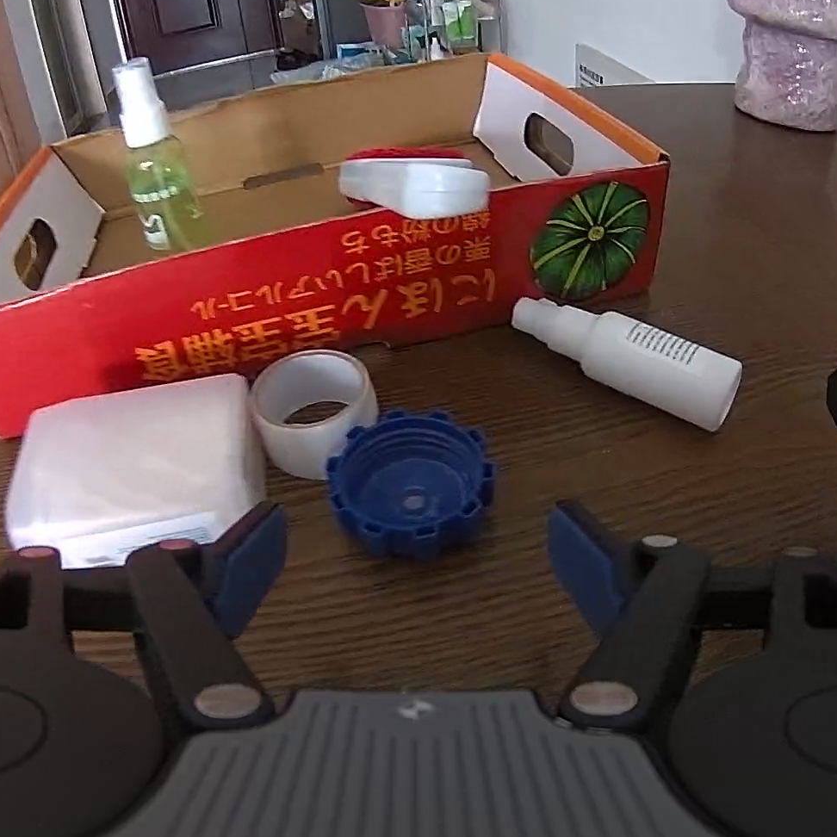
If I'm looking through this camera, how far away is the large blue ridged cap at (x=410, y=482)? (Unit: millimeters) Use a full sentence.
The depth of the large blue ridged cap at (x=410, y=482) is 209 mm.
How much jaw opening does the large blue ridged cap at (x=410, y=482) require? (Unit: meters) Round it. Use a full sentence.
From the image, the width of the large blue ridged cap at (x=410, y=482) is estimated at 0.05 m.
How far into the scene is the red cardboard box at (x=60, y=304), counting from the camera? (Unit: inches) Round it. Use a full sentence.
The camera is separated from the red cardboard box at (x=60, y=304) by 9 in.
